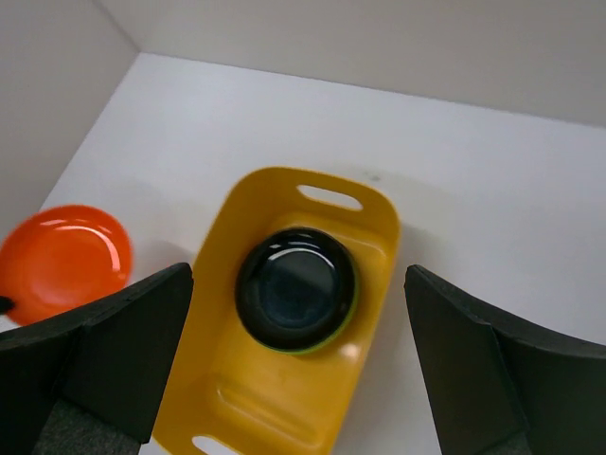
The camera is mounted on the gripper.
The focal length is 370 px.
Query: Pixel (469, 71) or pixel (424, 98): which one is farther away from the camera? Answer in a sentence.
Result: Pixel (424, 98) is more distant.
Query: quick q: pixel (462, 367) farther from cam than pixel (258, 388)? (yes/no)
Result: No
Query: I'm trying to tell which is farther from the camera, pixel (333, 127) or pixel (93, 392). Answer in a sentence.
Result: Pixel (333, 127) is more distant.
